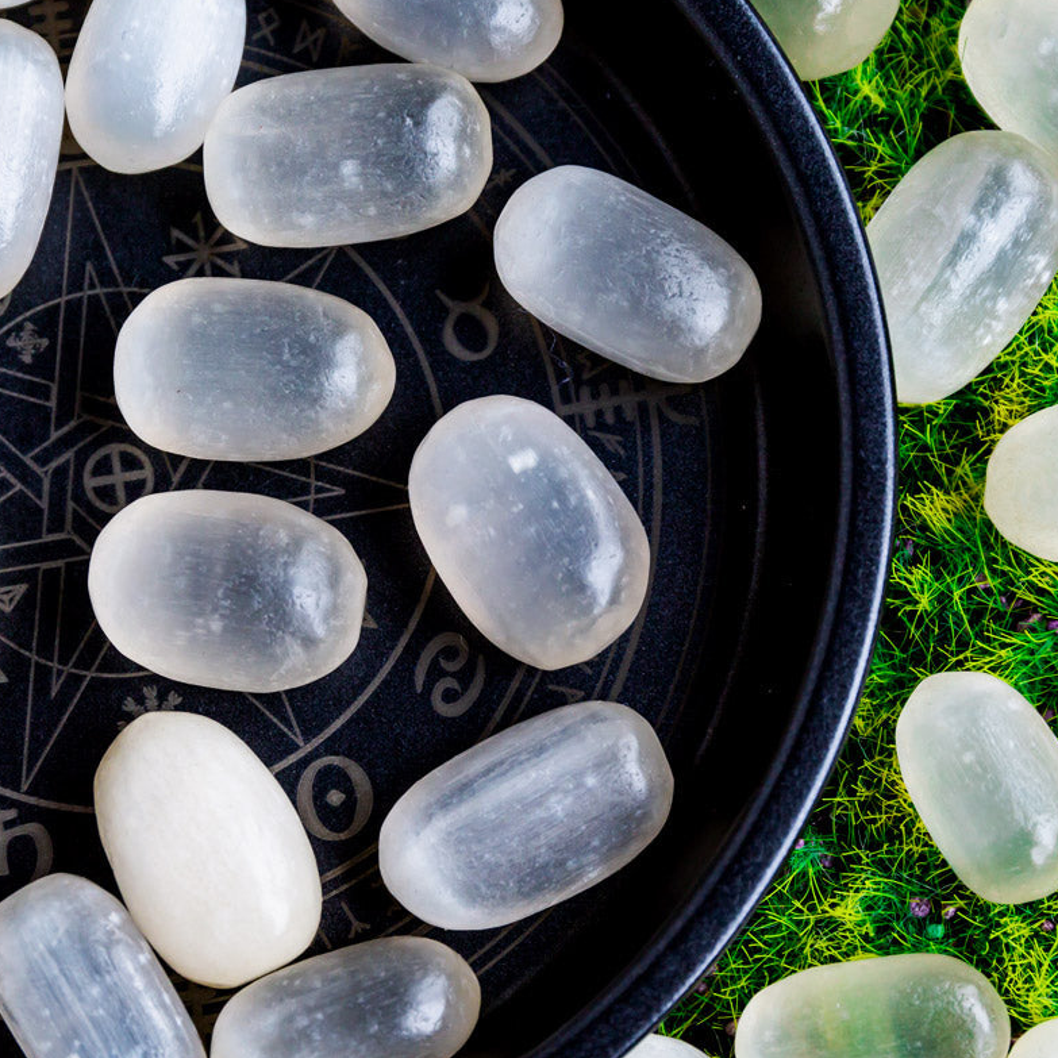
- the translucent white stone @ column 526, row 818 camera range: 0.196m
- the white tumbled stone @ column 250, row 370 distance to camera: 0.196m
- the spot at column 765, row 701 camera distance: 0.204m
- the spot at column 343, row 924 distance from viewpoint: 0.203m
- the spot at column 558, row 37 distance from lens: 0.207m
